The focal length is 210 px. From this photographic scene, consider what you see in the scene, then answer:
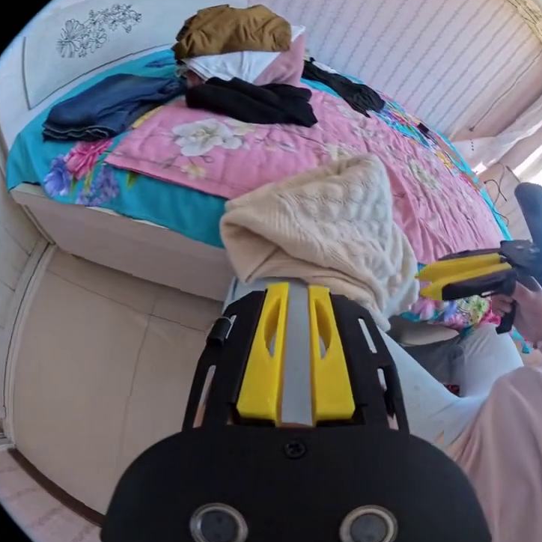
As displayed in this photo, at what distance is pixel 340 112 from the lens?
24.63 inches

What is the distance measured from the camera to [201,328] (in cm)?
75.8

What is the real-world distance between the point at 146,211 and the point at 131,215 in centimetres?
3.3

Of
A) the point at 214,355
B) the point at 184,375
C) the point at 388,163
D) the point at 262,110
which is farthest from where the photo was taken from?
the point at 184,375

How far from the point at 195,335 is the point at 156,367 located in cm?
19.2

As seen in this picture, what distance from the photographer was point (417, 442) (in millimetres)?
37

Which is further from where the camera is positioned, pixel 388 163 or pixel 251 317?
pixel 388 163

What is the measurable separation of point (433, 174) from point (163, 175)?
894mm

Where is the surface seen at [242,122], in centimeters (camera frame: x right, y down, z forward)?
(-7.2, -31.9, 39.4)

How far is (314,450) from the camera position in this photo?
0.042m

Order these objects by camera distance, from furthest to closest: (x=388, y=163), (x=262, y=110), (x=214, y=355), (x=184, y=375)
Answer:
(x=184, y=375) > (x=388, y=163) > (x=262, y=110) > (x=214, y=355)

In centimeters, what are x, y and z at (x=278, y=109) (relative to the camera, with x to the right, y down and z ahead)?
(0.5, -36.9, 40.5)

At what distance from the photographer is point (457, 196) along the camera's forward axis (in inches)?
24.70

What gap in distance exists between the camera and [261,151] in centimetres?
36.9

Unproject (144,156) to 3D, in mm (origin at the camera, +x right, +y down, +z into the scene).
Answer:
(-226, -199, 308)

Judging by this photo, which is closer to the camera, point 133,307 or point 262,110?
point 262,110

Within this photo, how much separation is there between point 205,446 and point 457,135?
274.6 cm

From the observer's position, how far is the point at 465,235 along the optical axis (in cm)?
46.7

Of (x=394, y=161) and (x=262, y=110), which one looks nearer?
(x=262, y=110)

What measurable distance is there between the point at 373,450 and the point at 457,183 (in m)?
1.201

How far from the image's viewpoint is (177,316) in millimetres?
755

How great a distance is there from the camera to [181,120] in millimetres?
359

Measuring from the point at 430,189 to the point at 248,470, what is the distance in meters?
0.798
